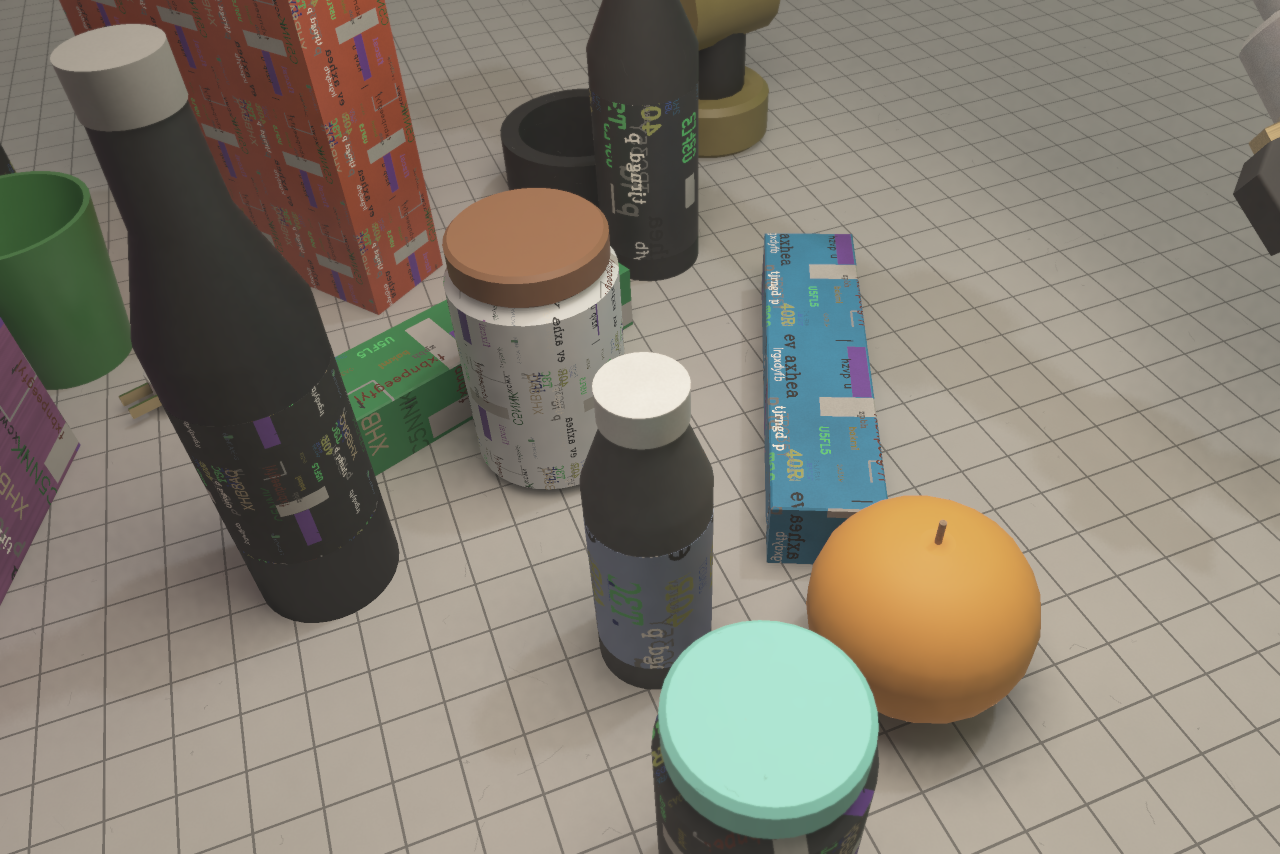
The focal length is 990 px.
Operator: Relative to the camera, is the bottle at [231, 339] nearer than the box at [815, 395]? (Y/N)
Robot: Y
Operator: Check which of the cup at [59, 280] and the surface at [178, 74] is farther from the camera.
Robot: the cup at [59, 280]
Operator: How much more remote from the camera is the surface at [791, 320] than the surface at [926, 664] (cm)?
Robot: 15.9cm
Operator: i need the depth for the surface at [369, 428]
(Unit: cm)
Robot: 45.0cm
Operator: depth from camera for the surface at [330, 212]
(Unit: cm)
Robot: 51.9cm
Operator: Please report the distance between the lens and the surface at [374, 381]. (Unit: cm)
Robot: 46.0cm
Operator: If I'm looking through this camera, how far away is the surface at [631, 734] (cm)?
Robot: 37.0cm
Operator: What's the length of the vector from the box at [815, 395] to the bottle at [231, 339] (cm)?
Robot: 24.5cm
